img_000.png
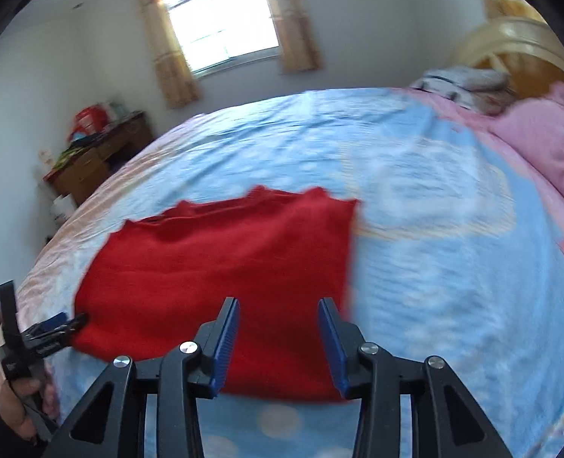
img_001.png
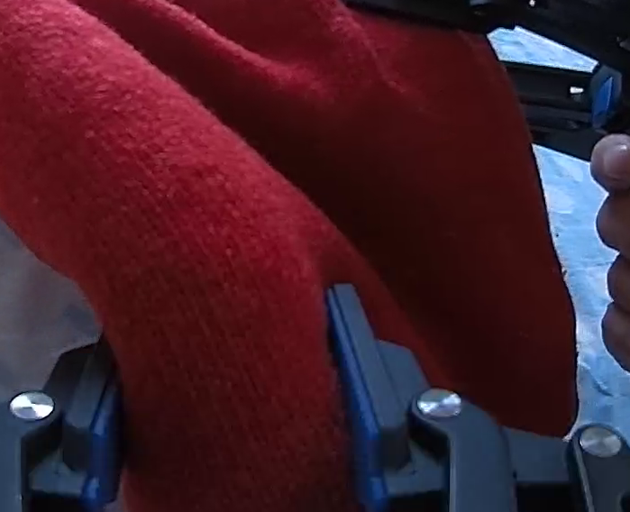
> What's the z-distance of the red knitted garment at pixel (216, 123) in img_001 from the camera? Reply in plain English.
107 millimeters.
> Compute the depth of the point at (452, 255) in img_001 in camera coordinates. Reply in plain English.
Around 153 millimeters.
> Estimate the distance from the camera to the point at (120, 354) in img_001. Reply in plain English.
It's about 89 millimeters away.
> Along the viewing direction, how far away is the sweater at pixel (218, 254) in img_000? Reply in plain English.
254 millimeters.
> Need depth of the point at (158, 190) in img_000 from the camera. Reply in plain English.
Depth: 492 millimeters.
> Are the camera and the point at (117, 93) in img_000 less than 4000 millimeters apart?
yes
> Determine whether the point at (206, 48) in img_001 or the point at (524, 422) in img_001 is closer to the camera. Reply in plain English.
The point at (206, 48) in img_001.
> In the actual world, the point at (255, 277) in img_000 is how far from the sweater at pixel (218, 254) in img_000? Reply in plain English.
approx 66 millimeters
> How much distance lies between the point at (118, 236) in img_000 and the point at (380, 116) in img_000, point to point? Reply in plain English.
Around 716 millimeters, point to point.
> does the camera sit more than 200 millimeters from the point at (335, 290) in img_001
no
